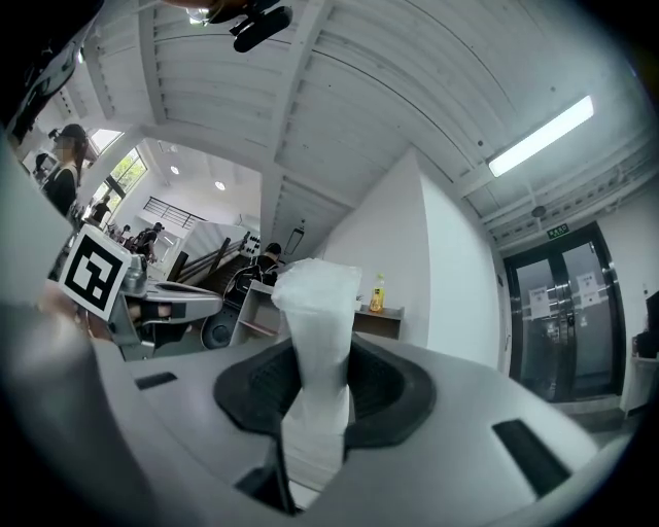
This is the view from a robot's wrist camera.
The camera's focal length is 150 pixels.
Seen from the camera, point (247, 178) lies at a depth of 2.91 meters.
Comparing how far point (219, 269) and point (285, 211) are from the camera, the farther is point (219, 269).
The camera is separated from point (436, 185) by 1.14 meters.
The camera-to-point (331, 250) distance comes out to 2.45 meters.
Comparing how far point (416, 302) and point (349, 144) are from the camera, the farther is point (349, 144).
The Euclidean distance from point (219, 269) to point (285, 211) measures 3.55 meters.
